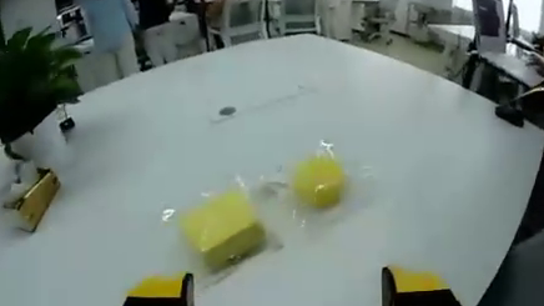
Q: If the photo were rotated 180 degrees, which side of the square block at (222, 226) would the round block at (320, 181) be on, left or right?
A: Left.
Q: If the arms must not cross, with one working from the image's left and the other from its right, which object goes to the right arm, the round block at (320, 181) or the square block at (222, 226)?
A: The round block.
